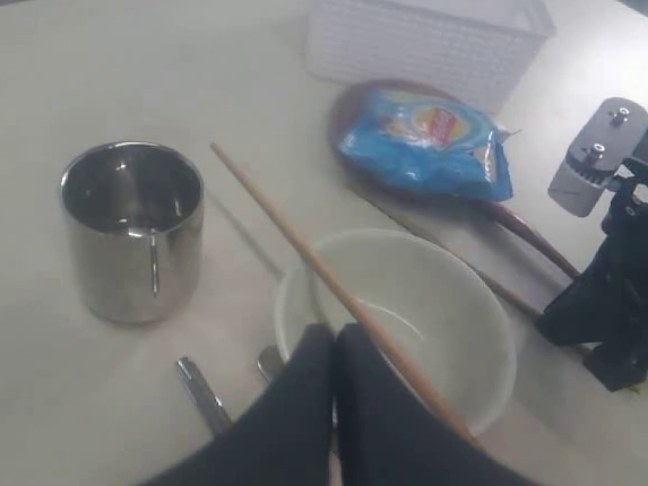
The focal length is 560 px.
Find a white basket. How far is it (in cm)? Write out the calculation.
Pixel: (466, 37)
Edge pixels: (308, 46), (540, 46)
Size in pixels = 540 - 308 = 232 px
Real size ~ 21.3 cm
Depth = focal length * real size / size in pixels = 560 * 21.3 / 232 = 51.4 cm
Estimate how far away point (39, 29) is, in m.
0.528
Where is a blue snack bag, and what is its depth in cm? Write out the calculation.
Pixel: (423, 144)
Edge pixels: (348, 131), (505, 158)
Size in pixels = sqrt((505 - 348)**2 + (158 - 131)**2) = 159 px
Real size ~ 12.4 cm
Depth = focal length * real size / size in pixels = 560 * 12.4 / 159 = 43.7 cm
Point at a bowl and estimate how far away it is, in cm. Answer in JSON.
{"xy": [440, 313], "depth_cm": 36.6}
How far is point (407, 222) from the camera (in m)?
0.450
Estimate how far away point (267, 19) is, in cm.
63.4
